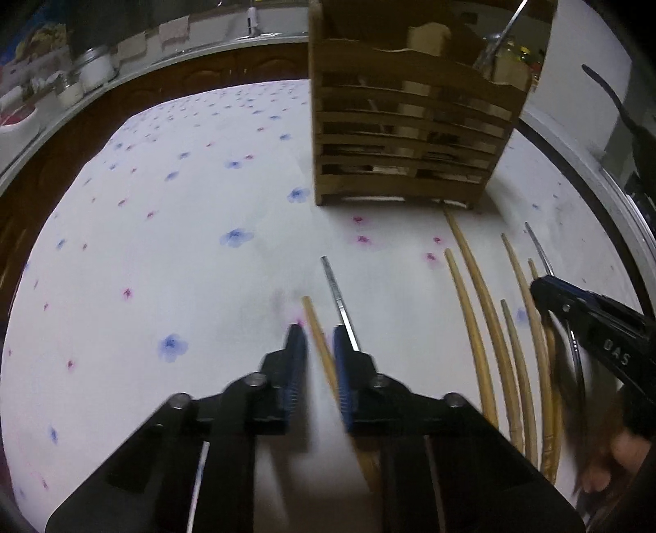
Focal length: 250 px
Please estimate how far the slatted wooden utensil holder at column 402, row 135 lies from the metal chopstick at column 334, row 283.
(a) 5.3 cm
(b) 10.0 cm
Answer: b
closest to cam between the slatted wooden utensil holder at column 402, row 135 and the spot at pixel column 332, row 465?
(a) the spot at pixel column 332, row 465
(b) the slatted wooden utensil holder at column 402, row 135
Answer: a
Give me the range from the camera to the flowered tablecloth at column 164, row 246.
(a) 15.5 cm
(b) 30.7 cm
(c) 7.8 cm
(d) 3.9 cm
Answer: a
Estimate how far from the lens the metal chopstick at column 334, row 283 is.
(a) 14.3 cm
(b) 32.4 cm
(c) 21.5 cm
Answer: a
